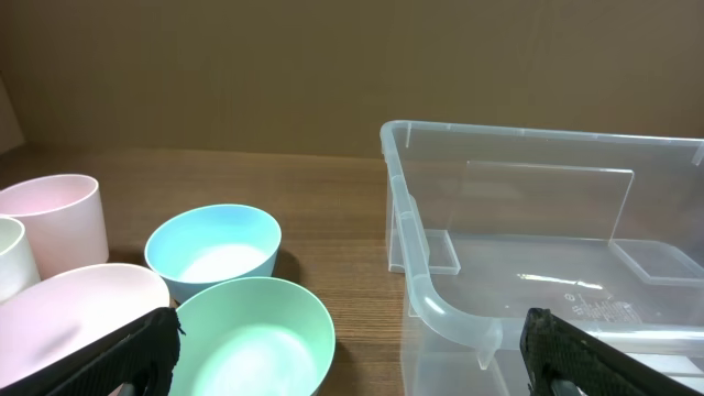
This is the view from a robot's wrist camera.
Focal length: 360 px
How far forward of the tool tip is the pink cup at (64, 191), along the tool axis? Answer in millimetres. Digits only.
237
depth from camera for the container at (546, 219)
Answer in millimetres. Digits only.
419
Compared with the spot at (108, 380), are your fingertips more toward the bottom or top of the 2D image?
top
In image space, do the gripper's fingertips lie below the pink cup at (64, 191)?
yes
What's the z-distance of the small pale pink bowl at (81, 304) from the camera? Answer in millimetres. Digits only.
286
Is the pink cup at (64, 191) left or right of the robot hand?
left
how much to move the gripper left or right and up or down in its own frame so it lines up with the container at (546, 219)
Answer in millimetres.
right: 228, down: 134
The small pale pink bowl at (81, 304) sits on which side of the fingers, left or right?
left
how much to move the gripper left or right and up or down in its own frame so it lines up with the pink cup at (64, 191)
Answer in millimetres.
left: 278, down: 72
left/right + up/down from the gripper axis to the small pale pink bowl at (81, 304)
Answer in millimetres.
left: 219, down: 131
